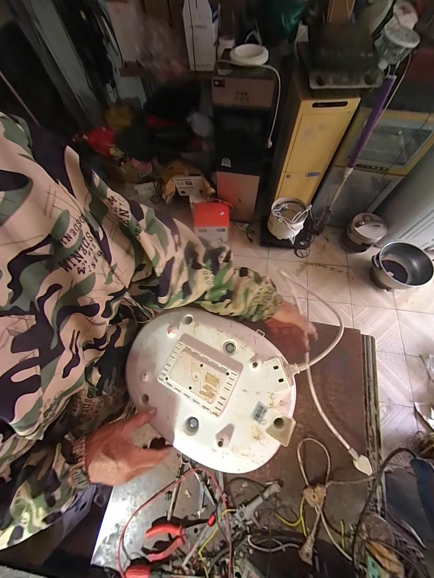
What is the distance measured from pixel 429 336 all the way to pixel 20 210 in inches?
72.45

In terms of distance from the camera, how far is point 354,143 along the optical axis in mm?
999

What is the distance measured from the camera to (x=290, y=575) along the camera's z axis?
1.370ft

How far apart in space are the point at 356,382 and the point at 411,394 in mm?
1033

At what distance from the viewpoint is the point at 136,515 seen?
0.48 m

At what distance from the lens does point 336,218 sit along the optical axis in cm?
142.7

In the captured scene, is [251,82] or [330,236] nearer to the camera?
[251,82]

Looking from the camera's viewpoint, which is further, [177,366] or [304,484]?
[304,484]

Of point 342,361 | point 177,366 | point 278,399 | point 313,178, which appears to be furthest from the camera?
point 313,178

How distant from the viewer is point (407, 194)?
1.15 metres

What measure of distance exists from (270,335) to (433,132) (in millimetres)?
1218

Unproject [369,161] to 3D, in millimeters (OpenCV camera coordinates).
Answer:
(781, -656, 1059)

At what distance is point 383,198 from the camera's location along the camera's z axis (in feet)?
4.07

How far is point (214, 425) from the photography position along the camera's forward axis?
35.9cm

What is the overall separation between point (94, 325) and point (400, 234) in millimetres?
1703

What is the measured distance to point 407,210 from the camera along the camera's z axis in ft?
3.92

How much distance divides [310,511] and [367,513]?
0.12 metres

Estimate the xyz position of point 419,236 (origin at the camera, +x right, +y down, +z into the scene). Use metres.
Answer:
(1.267, -0.332, 1.293)

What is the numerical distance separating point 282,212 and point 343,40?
2.314 feet

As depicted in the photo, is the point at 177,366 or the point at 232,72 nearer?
the point at 177,366

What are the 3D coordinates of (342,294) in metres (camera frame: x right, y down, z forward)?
(0.837, 0.036, 1.376)

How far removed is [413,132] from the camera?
0.93 meters

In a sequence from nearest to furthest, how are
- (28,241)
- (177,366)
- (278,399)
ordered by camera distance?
(28,241) → (278,399) → (177,366)
